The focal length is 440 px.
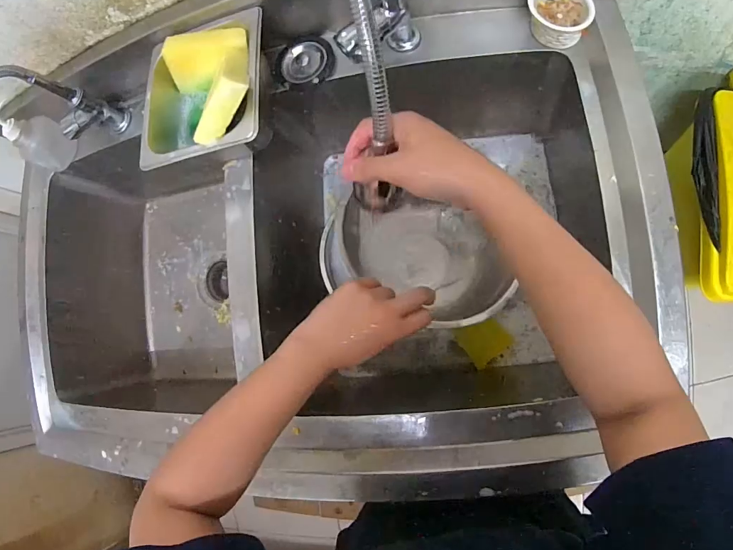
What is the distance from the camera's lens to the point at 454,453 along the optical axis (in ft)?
1.421

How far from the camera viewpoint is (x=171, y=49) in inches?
17.27

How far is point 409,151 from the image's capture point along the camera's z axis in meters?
0.316

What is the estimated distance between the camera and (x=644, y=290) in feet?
1.288

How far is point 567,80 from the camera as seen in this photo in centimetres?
48.5

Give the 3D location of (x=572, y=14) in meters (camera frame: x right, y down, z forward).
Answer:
(0.238, -0.316, 0.416)

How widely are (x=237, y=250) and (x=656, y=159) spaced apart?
0.494 meters

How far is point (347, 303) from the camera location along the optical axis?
1.304ft

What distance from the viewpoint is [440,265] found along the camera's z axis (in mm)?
532

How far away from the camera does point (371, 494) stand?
0.447 metres

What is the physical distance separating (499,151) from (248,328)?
0.519m

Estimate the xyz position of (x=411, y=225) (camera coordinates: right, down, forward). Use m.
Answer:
(0.057, -0.063, 0.550)

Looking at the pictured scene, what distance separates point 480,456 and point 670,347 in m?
0.235

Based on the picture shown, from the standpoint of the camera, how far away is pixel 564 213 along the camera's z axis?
2.225 feet

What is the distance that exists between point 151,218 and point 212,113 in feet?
1.917

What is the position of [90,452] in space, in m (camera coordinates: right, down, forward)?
(-0.444, 0.274, 0.551)
